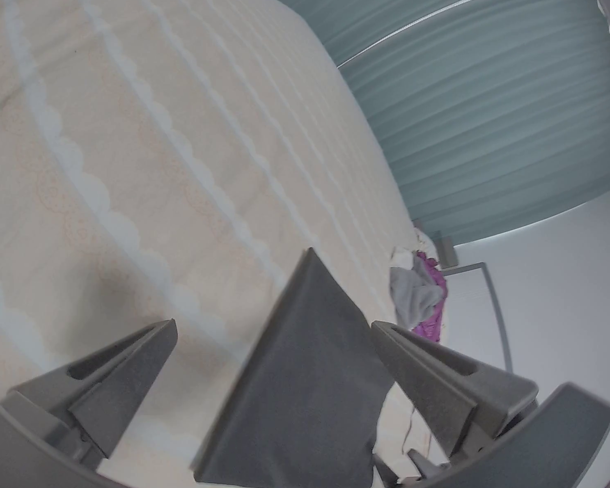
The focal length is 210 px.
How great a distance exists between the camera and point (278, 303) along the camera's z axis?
0.19 m

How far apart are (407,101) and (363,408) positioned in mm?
1605

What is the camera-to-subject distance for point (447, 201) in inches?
60.61

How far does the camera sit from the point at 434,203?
5.211 feet

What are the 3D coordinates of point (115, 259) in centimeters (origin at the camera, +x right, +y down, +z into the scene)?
(-10.1, 1.1, 8.9)

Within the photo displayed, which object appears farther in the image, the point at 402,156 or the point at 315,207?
the point at 402,156

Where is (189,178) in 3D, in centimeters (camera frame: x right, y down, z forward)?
(-8.4, -4.8, 13.8)

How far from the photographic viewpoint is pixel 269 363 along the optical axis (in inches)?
5.99

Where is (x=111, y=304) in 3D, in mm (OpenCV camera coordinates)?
(-99, 35, 82)

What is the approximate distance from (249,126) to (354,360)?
31.4 centimetres

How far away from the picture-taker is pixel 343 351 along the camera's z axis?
24.5cm

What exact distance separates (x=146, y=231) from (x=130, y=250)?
0.051 feet

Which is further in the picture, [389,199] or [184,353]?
[389,199]

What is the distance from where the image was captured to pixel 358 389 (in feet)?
0.86

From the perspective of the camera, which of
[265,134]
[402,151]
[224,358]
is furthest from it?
[402,151]

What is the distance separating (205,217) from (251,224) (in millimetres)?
46

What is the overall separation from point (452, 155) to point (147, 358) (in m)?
1.80

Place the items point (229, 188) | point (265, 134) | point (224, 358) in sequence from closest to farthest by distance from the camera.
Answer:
1. point (224, 358)
2. point (229, 188)
3. point (265, 134)

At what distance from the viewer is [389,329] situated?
3.50 inches

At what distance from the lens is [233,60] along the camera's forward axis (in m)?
0.21

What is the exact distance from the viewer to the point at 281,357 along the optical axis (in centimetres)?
16.4

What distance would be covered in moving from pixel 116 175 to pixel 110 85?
7.6 cm
